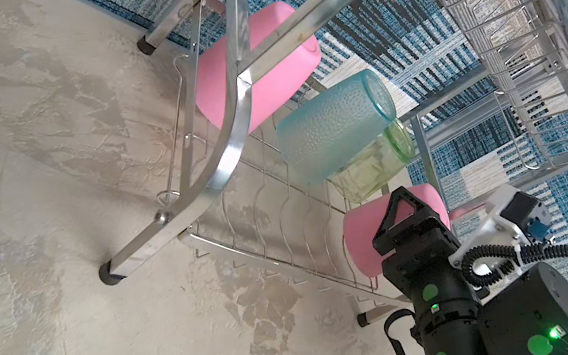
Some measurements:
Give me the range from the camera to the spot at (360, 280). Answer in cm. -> 54.9 centimeters
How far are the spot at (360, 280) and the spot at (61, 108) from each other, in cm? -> 38.1 centimeters
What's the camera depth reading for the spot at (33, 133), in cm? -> 33.1 centimeters
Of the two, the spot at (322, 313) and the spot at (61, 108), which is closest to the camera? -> the spot at (61, 108)
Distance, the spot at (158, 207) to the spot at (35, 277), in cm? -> 10.7 centimeters
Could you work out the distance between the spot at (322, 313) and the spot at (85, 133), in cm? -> 28.5 centimeters
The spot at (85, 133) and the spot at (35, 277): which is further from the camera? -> the spot at (85, 133)
